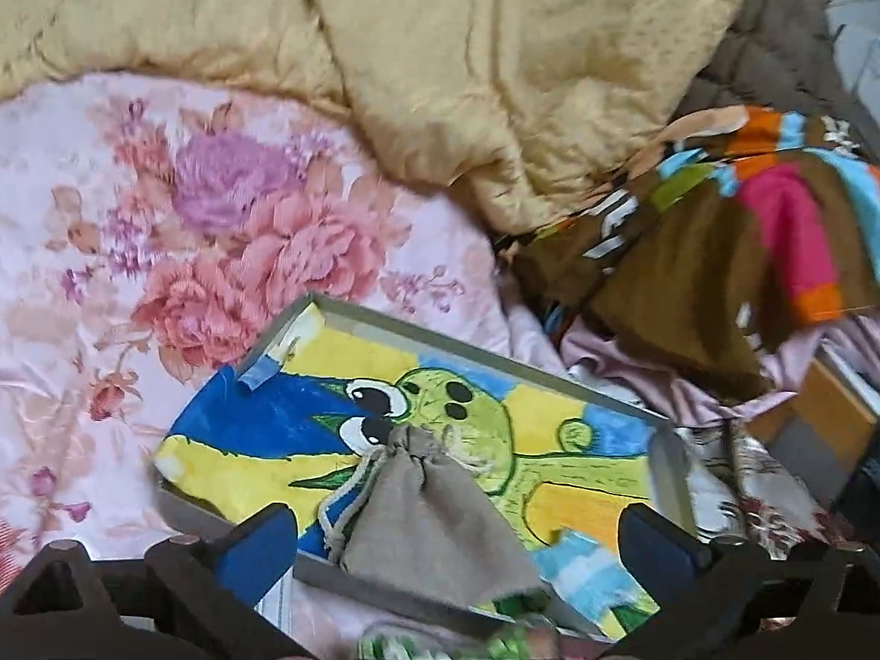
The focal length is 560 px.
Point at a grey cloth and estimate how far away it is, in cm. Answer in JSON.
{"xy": [429, 534], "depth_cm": 30.8}
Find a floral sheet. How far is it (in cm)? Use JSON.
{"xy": [66, 259], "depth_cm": 38.1}
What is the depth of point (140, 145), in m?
0.442
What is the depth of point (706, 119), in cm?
59.7
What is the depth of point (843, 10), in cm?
107.0
